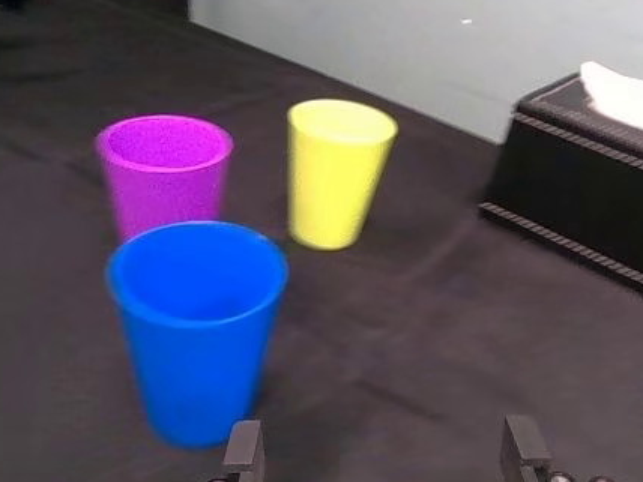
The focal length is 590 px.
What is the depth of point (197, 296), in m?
0.27
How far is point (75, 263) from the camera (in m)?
0.34
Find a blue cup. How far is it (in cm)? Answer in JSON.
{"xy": [197, 286], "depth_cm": 26.4}
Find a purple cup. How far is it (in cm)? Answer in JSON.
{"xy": [167, 150], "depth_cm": 33.7}
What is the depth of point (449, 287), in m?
0.38
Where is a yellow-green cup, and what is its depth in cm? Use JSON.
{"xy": [341, 140], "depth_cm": 33.4}
